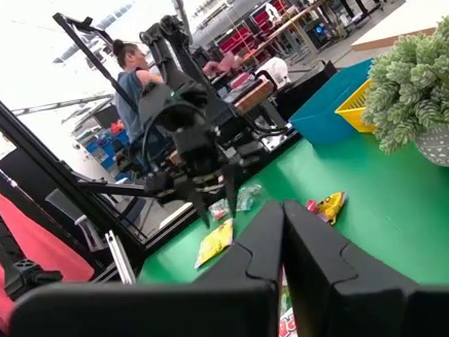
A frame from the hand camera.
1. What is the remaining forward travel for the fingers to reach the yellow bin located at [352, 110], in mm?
420
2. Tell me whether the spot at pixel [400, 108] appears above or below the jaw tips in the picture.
above
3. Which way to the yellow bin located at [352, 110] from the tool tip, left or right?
right
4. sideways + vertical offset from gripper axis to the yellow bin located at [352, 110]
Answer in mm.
right 144, down 50
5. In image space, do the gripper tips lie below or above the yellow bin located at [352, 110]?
below
